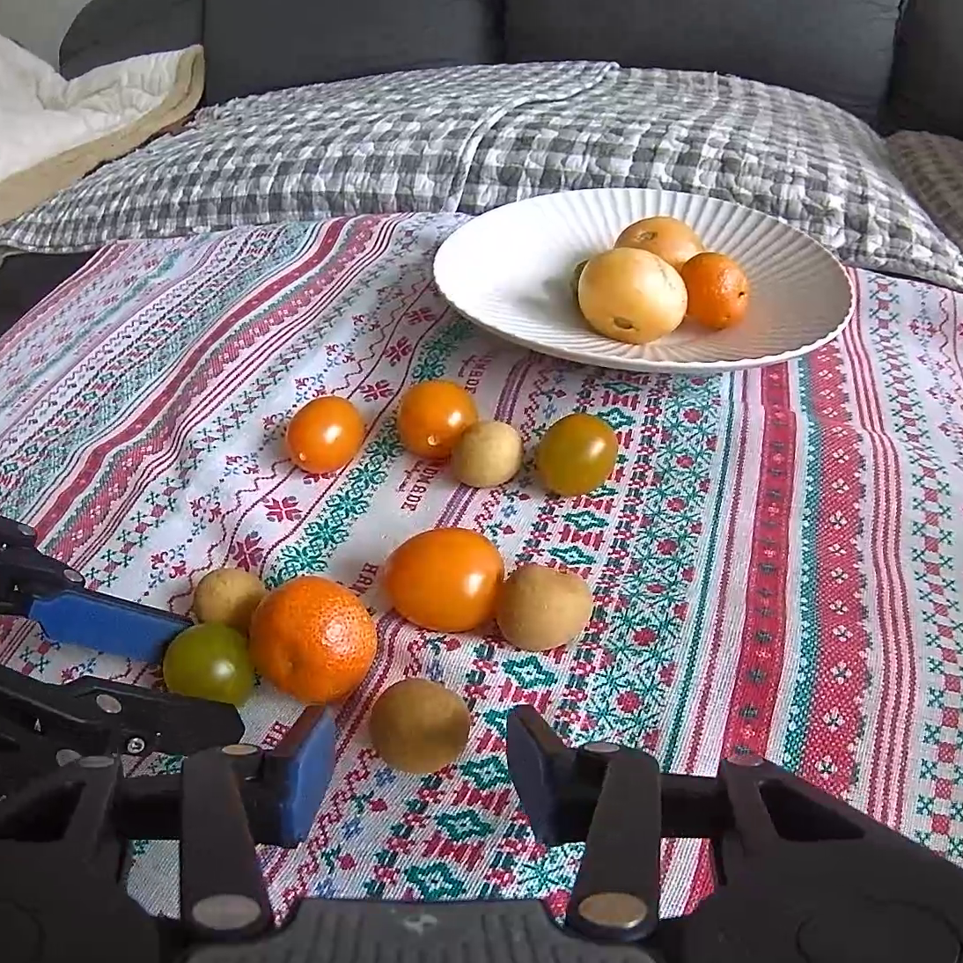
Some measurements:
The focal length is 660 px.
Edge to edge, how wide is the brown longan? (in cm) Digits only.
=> 2.7
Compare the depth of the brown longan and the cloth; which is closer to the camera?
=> brown longan
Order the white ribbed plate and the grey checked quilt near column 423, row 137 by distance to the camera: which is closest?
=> white ribbed plate
